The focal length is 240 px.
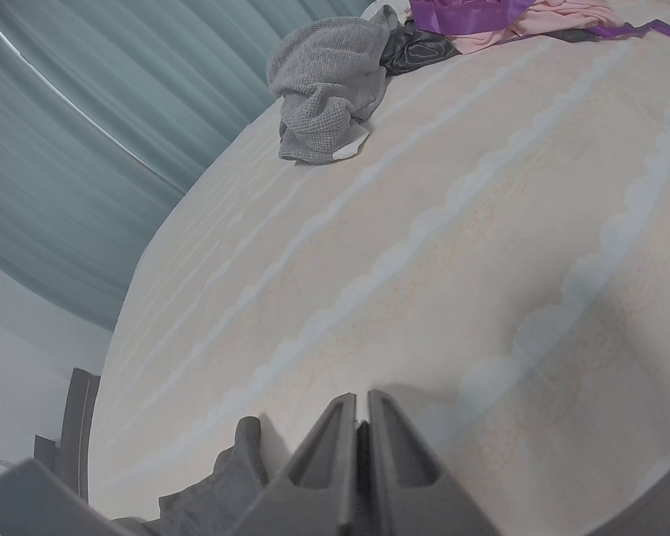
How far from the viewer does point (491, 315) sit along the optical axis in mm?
84

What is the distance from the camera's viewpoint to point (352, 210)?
0.552 ft

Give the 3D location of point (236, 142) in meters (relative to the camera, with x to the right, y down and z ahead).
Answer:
(-0.378, -0.472, 0.817)

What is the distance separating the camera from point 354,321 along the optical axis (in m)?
0.122

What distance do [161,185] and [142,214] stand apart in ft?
0.830

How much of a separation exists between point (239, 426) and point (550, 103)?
0.950 ft

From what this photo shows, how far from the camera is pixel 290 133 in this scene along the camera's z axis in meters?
0.253

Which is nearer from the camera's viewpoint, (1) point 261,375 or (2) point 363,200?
(1) point 261,375

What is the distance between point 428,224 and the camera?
4.87 inches

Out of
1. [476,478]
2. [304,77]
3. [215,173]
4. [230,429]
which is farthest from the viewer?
[215,173]

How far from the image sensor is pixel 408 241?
126mm

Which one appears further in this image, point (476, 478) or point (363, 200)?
point (363, 200)

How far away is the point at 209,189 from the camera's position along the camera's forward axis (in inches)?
23.49

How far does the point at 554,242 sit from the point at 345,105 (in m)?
0.188

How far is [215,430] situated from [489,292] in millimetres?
196

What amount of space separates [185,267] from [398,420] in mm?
400

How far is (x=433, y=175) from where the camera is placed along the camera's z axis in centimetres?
13.9

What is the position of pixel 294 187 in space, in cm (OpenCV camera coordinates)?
(-4.3, -8.4, 24.4)

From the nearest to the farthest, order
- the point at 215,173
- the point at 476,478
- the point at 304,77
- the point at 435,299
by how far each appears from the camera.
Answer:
the point at 476,478, the point at 435,299, the point at 304,77, the point at 215,173

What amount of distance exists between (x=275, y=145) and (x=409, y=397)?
1.405 feet

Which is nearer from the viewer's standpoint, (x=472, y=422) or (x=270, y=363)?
(x=472, y=422)

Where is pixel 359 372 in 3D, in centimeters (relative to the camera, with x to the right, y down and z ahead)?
(1.1, 4.9, 10.7)

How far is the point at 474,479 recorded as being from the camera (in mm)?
59
